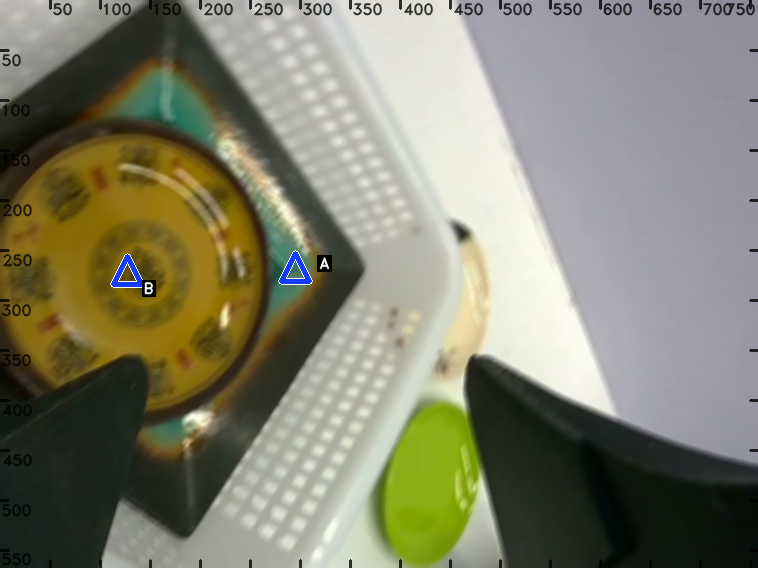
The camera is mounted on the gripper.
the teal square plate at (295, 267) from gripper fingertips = 191 millimetres
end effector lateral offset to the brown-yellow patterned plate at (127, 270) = left 91 millimetres
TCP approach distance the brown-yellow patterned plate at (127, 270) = 98 millimetres
